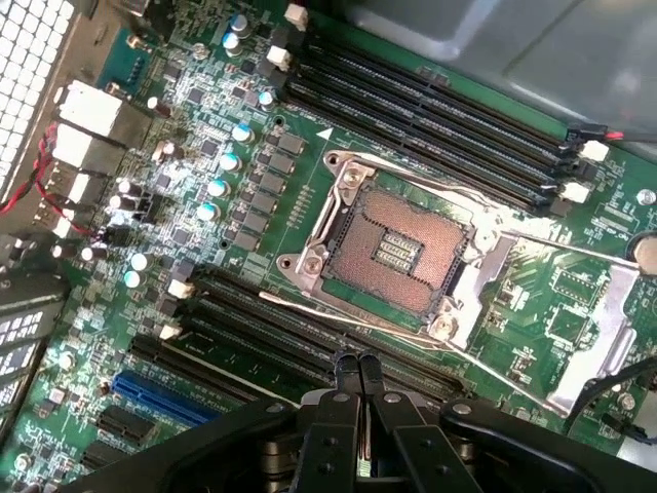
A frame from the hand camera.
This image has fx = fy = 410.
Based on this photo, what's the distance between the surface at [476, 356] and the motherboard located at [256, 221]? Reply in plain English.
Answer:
approx 0.127 m
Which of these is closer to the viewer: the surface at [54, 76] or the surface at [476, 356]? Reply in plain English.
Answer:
It's the surface at [54, 76].
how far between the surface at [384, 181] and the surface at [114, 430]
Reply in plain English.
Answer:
Somewhere around 0.179 m.
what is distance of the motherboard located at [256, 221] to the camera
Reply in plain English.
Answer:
Close to 0.192 m.
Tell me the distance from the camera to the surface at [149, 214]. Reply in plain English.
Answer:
I'd estimate 0.192 m.
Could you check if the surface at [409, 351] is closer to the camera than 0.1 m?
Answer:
no
